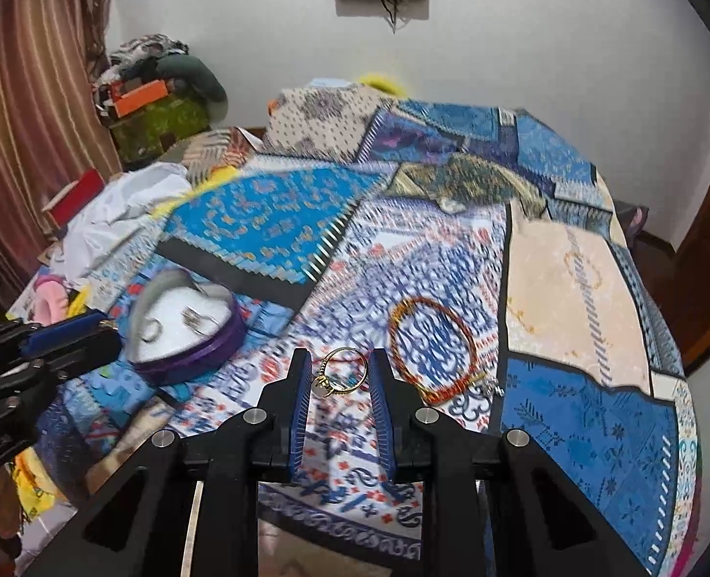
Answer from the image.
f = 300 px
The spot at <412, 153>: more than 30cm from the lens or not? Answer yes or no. Yes
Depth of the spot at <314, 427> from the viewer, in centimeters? 14.5
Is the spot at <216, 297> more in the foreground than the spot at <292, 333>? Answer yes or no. No
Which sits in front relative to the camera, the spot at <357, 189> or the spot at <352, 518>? spot at <352, 518>
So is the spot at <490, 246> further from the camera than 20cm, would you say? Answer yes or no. Yes
